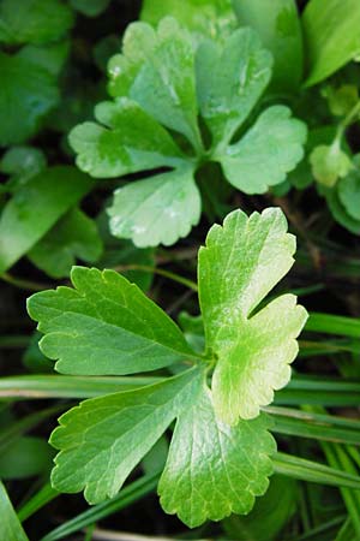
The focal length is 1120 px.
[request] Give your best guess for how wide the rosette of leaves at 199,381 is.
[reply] Roughly 2.0 inches.
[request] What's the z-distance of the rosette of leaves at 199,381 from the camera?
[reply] Roughly 8.2 inches.
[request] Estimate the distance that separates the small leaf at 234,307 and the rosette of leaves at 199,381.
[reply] Roughly 0.7 inches.
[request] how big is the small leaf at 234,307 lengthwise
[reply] Roughly 1.4 inches.
